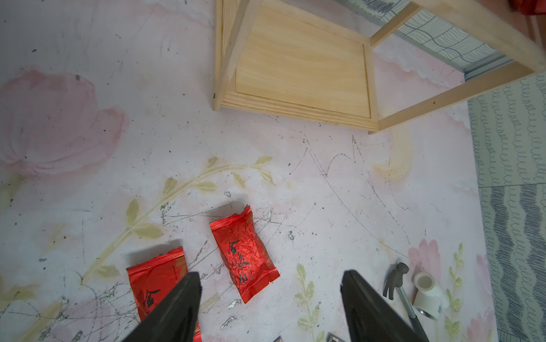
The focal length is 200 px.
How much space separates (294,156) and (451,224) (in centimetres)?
43.4

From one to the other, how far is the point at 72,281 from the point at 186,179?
0.456ft

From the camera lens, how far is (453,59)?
0.602m

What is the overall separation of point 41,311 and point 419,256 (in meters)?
0.557

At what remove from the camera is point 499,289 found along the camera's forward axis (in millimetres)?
544

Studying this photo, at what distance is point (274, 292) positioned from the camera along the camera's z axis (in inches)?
10.93

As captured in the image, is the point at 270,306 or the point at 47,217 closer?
the point at 47,217

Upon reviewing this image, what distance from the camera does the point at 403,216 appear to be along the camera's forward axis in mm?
405

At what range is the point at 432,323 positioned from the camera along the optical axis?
0.397m

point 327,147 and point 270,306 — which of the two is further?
point 327,147

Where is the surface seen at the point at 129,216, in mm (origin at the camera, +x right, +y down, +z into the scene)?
(-160, 48, 222)

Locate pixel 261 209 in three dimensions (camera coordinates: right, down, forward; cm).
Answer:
(-1.7, 5.1, 28.6)

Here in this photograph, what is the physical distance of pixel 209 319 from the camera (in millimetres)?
241

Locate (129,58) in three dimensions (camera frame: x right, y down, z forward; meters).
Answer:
(-0.175, -0.129, 0.241)

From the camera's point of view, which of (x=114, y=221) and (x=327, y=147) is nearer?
(x=114, y=221)

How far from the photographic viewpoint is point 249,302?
0.263 meters

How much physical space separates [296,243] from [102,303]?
0.231 metres

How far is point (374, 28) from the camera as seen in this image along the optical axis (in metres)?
0.449

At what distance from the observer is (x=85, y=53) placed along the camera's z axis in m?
0.223

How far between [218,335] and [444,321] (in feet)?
1.503

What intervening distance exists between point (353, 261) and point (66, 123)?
0.421m

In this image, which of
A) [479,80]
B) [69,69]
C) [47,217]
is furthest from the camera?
[479,80]

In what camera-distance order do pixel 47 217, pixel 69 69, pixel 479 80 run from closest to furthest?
pixel 47 217
pixel 69 69
pixel 479 80
